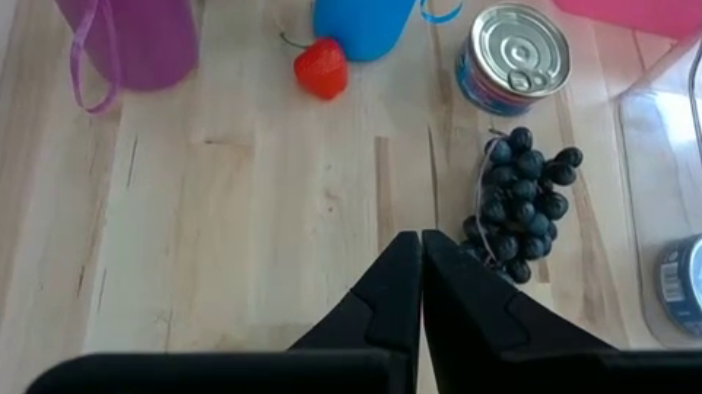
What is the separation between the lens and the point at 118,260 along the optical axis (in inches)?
12.03

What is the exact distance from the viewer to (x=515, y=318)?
0.214 feet

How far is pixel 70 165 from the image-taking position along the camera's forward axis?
0.317 metres

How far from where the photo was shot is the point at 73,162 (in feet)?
1.043

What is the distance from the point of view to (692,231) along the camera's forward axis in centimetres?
38.5

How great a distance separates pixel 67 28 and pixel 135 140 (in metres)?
0.099

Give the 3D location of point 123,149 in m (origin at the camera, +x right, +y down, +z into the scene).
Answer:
(-0.151, -0.032, 0.326)

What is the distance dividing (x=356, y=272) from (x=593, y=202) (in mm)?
206

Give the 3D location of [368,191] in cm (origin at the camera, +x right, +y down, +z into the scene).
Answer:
(1.3, -0.4, 34.7)

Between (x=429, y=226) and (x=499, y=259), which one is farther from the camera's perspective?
(x=429, y=226)

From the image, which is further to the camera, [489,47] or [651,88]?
[651,88]

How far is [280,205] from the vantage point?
333 millimetres

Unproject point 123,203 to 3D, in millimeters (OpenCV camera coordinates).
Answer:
(-146, 4, 316)

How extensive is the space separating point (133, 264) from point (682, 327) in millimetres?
396

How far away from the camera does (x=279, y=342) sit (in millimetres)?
307

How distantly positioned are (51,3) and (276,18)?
6.22 inches

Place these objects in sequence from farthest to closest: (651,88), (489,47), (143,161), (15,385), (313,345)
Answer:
(651,88)
(489,47)
(143,161)
(15,385)
(313,345)

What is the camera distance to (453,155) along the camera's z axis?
367mm

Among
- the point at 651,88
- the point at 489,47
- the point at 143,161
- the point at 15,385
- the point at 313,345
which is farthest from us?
the point at 651,88

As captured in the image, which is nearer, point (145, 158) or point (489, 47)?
point (145, 158)

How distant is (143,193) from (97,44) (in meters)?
0.095

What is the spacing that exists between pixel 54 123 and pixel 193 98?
0.088 meters

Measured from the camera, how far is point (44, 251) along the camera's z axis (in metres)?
0.300
